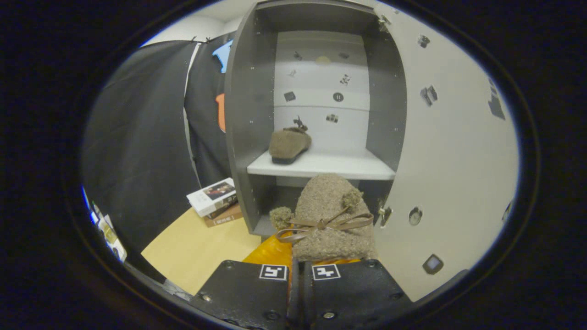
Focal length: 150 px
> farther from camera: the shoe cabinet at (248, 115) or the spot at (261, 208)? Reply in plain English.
The spot at (261, 208) is the farther one.
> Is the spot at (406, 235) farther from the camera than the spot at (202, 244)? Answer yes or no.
No
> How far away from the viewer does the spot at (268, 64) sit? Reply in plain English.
37 cm or so.
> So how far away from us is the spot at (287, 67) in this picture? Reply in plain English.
42 cm, roughly.
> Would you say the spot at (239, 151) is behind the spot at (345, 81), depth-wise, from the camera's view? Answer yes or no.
No
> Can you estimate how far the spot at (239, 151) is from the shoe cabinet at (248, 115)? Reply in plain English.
Around 11 cm, point to point.
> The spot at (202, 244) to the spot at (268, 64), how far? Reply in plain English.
About 78 cm.
